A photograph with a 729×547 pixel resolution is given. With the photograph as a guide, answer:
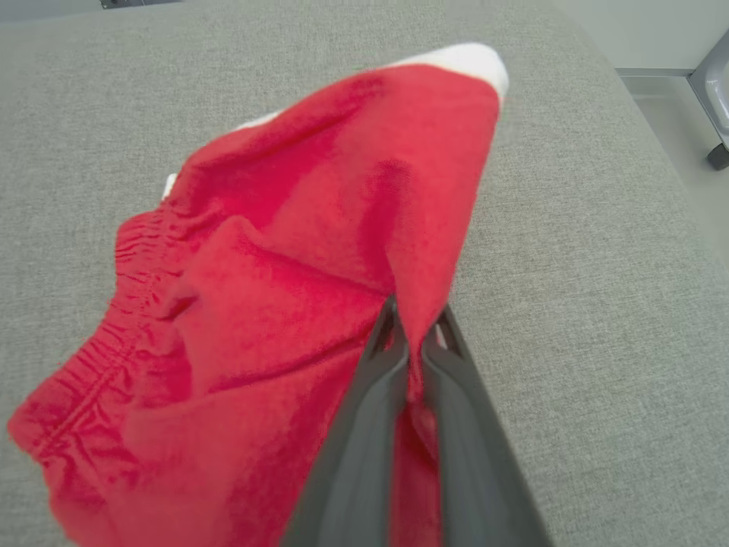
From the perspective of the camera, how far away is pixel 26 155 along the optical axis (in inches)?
8.34

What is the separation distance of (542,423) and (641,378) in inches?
2.27

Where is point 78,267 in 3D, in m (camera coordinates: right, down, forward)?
(-0.136, -0.003, 0.188)

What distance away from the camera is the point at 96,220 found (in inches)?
7.79

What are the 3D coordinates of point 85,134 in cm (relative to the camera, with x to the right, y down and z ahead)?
(-15.7, -7.8, 21.9)

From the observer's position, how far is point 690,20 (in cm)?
57.1

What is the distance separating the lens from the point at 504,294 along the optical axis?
190 mm

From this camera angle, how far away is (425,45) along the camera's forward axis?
0.877ft

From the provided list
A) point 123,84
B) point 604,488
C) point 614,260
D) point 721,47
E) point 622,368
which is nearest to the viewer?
point 604,488

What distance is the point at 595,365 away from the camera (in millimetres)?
174

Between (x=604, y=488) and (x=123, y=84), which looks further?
(x=123, y=84)

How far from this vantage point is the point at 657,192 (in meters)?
0.215

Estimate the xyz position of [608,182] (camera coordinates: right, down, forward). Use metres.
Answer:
(0.151, -0.056, 0.218)

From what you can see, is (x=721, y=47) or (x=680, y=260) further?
(x=721, y=47)

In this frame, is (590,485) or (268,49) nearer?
(590,485)

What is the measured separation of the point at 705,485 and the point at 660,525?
0.030m

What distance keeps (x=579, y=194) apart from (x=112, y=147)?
0.885ft

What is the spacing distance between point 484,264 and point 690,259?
0.124 m

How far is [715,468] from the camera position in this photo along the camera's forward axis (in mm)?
153

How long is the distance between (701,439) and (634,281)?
0.082 m

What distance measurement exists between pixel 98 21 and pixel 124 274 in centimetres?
21.5

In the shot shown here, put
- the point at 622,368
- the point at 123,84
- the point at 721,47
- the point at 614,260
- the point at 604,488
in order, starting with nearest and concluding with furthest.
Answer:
the point at 604,488 < the point at 622,368 < the point at 614,260 < the point at 123,84 < the point at 721,47

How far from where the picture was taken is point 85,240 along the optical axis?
193mm
